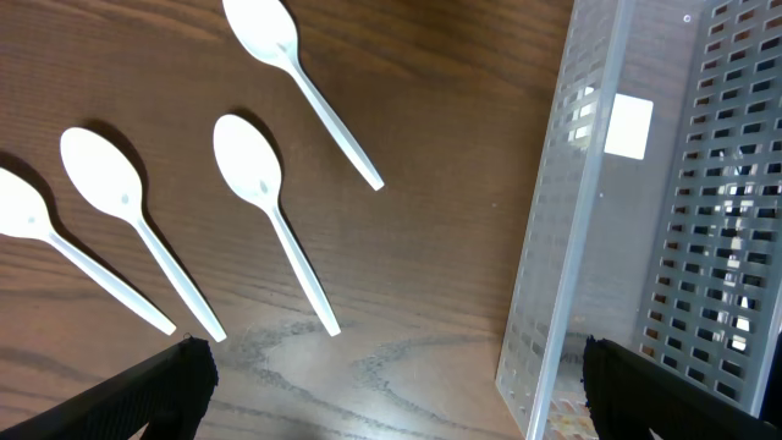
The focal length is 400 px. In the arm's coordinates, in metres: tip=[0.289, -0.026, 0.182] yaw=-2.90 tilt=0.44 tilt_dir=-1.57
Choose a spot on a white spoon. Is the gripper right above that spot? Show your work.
White spoon: pixel (248, 164)
Going straight down, the gripper lands at: (362, 260)
Error right in the picture: about -0.077 m
Error up in the picture: about 0.066 m
Picture right, in the arm's axes = (cos(yaw), sin(yaw)) = (cos(-2.90), sin(-2.90)) = (-0.971, -0.239)
Picture up, in the arm's axes = (-sin(yaw), cos(yaw)) = (0.239, -0.971)
Move = error right * picture right + error up * picture up = -0.077 * (-0.971, -0.239) + 0.066 * (0.239, -0.971) = (0.091, -0.046) m
Target = tip + move = (0.289, -0.026) + (0.091, -0.046) = (0.380, -0.072) m
Length of the move = sqrt(0.091^2 + (-0.046)^2) = 0.102 m
Lined up (within 0.02 m)? 0.102 >= 0.02, so no
